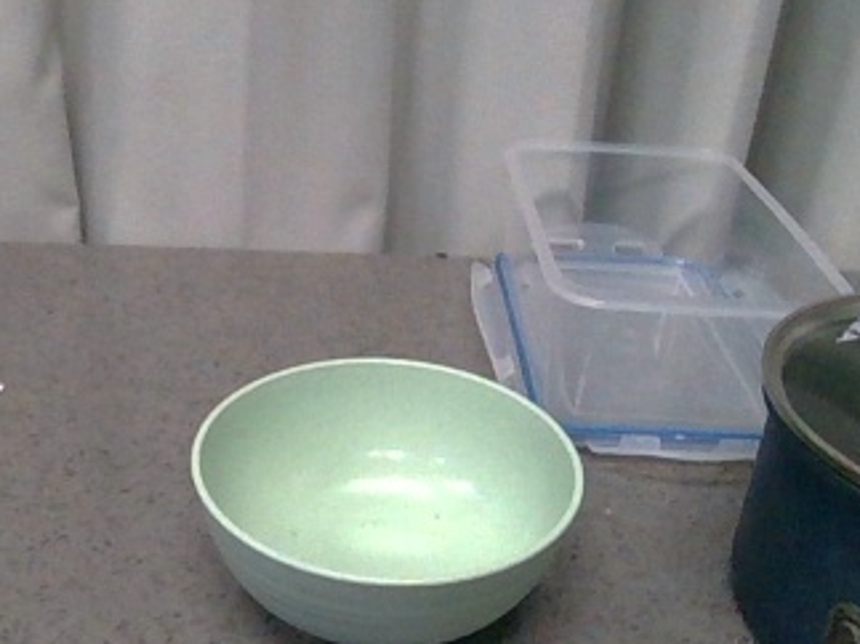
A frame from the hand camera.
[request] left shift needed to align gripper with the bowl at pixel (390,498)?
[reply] No.
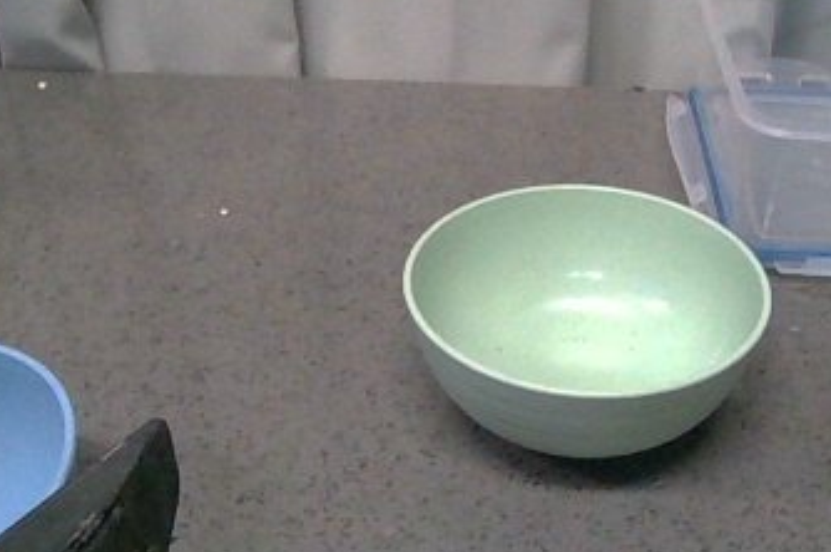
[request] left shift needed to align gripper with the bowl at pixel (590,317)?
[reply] No.
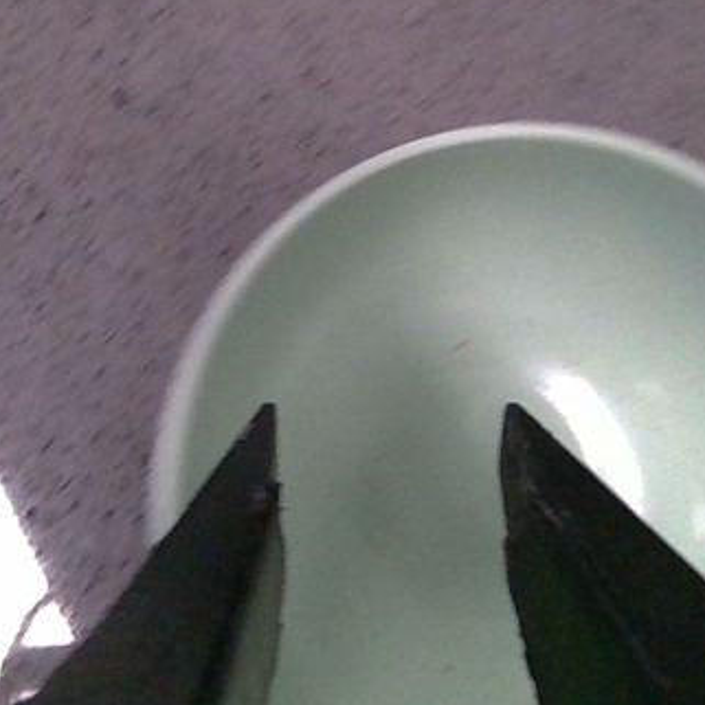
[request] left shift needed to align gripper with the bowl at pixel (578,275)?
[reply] No.
